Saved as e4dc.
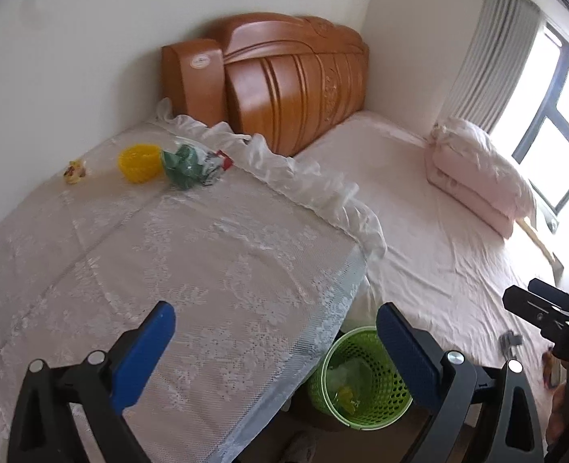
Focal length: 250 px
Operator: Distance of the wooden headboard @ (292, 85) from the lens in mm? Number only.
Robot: 765
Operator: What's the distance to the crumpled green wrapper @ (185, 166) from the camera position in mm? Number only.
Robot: 364
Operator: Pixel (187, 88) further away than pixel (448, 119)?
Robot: No.
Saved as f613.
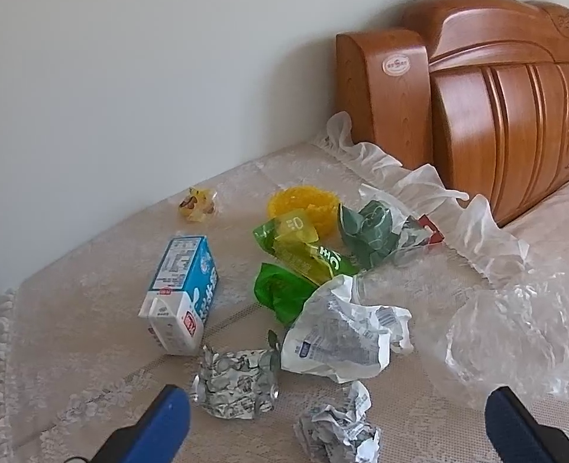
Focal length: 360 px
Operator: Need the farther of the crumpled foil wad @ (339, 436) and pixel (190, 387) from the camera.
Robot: pixel (190, 387)
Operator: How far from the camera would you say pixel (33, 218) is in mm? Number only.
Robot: 472
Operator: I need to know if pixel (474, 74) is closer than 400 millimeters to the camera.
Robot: No.
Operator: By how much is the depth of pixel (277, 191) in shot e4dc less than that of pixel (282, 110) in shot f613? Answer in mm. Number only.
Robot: 201
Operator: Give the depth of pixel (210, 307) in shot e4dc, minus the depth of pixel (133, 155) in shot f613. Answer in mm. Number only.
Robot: -258
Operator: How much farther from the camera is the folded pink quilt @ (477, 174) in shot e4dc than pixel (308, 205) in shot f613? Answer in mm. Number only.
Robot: 492
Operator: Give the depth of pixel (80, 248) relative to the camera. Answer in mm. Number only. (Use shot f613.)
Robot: 523
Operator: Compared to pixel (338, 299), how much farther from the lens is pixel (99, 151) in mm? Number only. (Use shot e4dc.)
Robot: 119
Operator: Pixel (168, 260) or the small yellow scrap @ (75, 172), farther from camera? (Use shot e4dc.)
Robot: small yellow scrap @ (75, 172)
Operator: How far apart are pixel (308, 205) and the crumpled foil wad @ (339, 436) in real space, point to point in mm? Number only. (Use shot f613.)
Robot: 265
